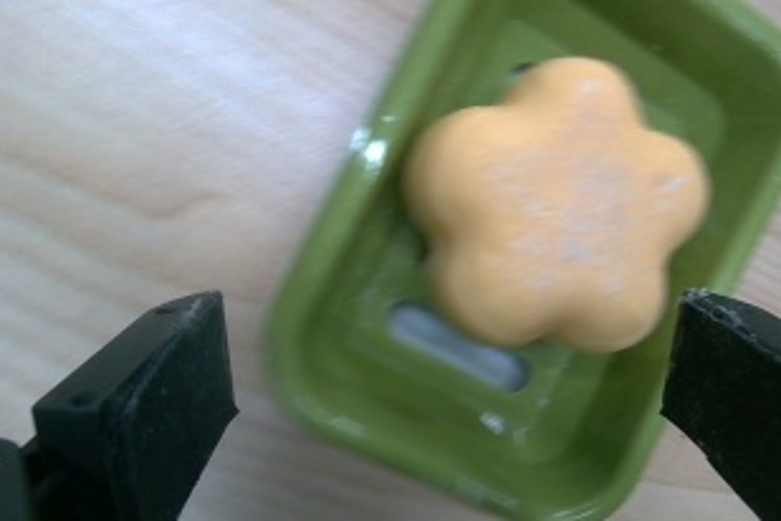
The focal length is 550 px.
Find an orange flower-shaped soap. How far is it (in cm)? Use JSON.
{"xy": [559, 206], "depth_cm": 11.1}
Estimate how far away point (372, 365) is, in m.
0.14
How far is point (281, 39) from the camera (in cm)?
14.2
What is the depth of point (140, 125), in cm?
13.9
